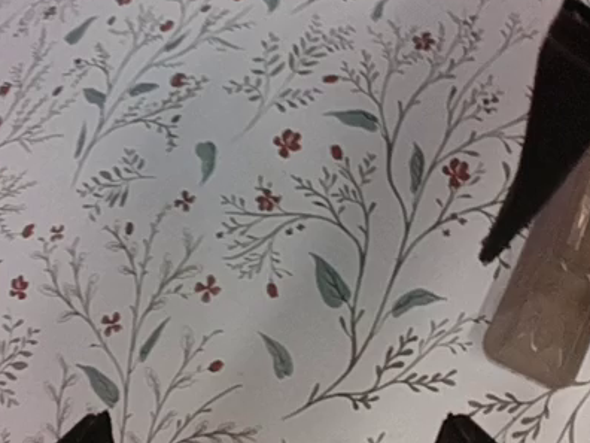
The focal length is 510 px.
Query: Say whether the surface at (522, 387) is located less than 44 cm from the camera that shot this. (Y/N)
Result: Y.
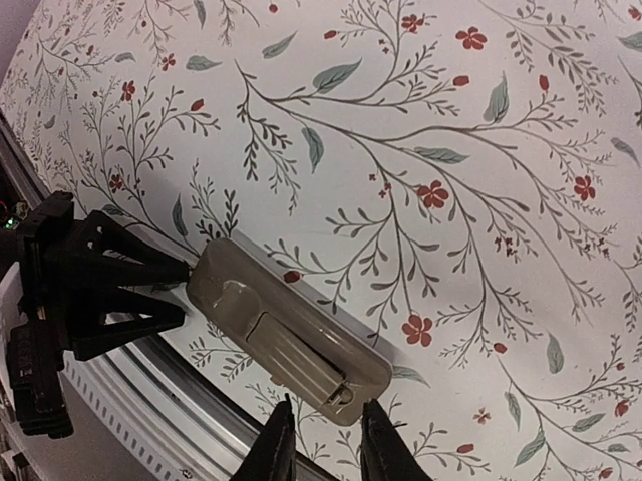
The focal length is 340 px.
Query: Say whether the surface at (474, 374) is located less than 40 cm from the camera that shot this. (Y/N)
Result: Y.
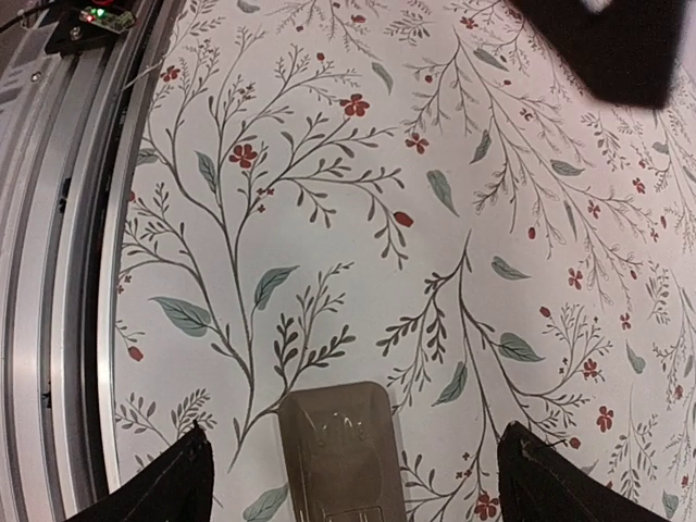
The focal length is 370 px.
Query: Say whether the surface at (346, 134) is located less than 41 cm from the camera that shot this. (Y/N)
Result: Y.
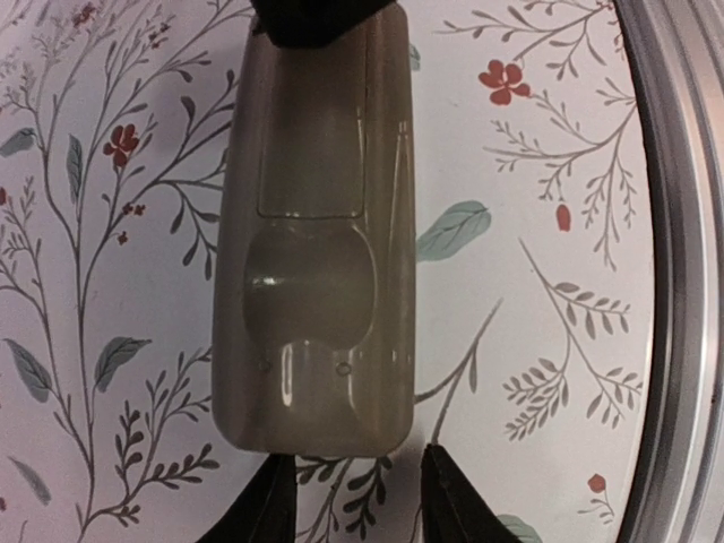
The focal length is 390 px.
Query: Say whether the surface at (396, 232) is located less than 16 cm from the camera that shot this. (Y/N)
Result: Y.
